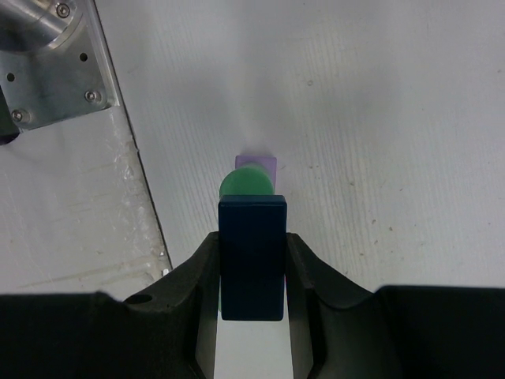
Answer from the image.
Is a 10 cm forward movement of the gripper going to overshoot the pale purple block at (269, 164) with the fingertips?
Yes
With respect to the picture, does the pale purple block at (269, 164) head down or up to reach the dark blue rectangular block at (252, 257)?
Down
The dark blue rectangular block at (252, 257) is the target. Does the pale purple block at (269, 164) need to go farther from the camera or closer to it to reach it? Answer with one word.
Closer
